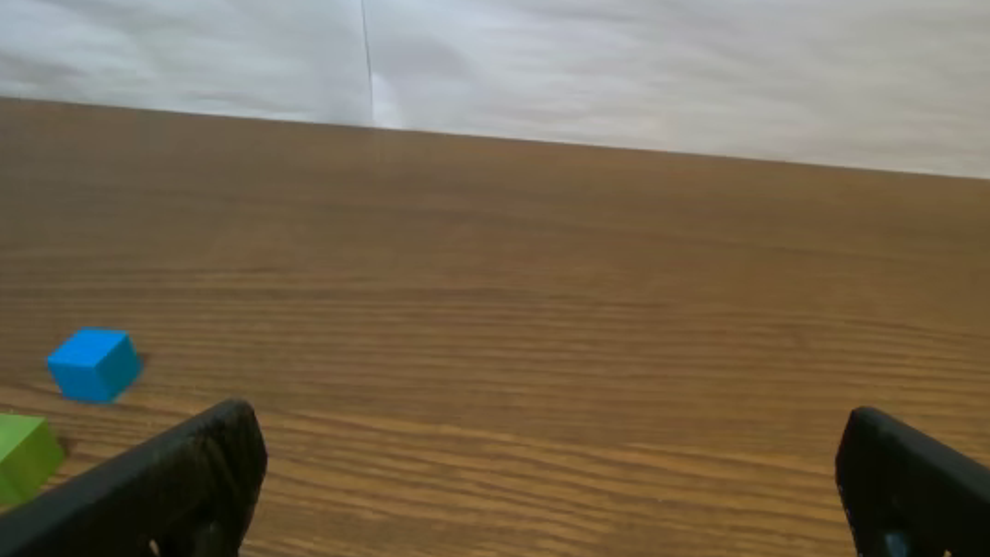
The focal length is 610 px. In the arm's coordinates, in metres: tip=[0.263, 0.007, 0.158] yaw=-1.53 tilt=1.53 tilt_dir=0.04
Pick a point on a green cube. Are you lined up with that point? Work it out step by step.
Green cube: at (10, 450)
Where the gripper would land if it went straight down: below the picture
Offset right in the picture: about -0.224 m
Offset up in the picture: about 0.103 m
Picture right, in the arm's axes = (cos(yaw), sin(yaw)) = (cos(-1.53), sin(-1.53)) = (0.041, -0.999)
Picture up, in the arm's axes = (-sin(yaw), cos(yaw)) = (0.999, 0.041)
Move = offset right * picture right + offset up * picture up = -0.224 * (0.041, -0.999) + 0.103 * (0.999, 0.041) = (0.094, 0.228) m
Goal = tip + move = (0.263, 0.007) + (0.094, 0.228) = (0.357, 0.235) m
Distance to move = sqrt(0.094^2 + 0.228^2) = 0.247 m
Lined up (within 0.02 m)? 0.247 >= 0.02, so no
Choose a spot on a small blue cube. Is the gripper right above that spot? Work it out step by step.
Small blue cube: at (93, 362)
Where the gripper would land if it went straight down: below the picture
Offset right in the picture: about -0.229 m
Offset up in the picture: about 0.160 m
Picture right, in the arm's axes = (cos(yaw), sin(yaw)) = (cos(-1.53), sin(-1.53)) = (0.041, -0.999)
Picture up, in the arm's axes = (-sin(yaw), cos(yaw)) = (0.999, 0.041)
Move = offset right * picture right + offset up * picture up = -0.229 * (0.041, -0.999) + 0.160 * (0.999, 0.041) = (0.150, 0.235) m
Goal = tip + move = (0.263, 0.007) + (0.150, 0.235) = (0.413, 0.242) m
Distance to move = sqrt(0.150^2 + 0.235^2) = 0.279 m
Lined up (within 0.02 m)? 0.279 >= 0.02, so no
